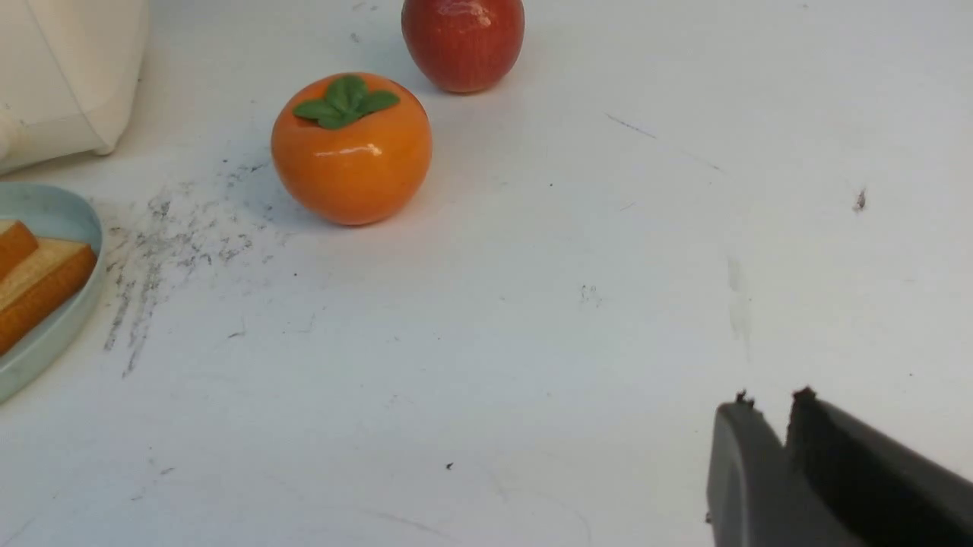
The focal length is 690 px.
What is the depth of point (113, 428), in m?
0.28
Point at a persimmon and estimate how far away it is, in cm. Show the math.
Position in the image: (353, 134)
Endpoints: (287, 102), (417, 189)
Apparent size = √((417 - 287)² + (189 - 102)²) = 156 px
Physical size ≈ 8.0 cm
Distance from the camera = focal length × physical size / apparent size = 690 × 8.0 / 156 = 35.4 cm
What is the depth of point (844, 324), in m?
0.29
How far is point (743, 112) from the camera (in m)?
0.43
